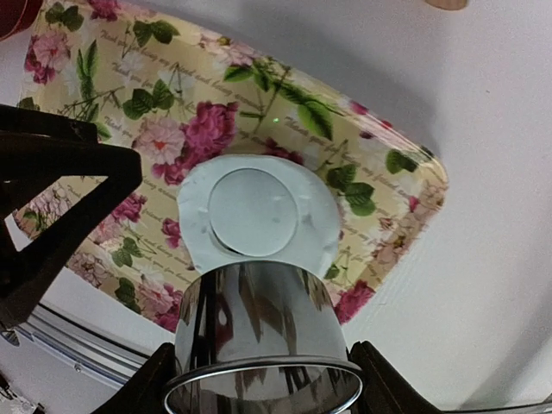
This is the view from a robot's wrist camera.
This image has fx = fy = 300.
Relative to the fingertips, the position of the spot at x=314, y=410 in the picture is lower.
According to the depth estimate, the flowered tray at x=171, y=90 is 15.9 cm from the camera.
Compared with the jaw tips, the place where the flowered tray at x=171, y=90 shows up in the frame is higher.
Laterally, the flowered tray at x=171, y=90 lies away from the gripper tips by 6.0 cm to the left.
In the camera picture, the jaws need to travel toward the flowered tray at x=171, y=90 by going up.
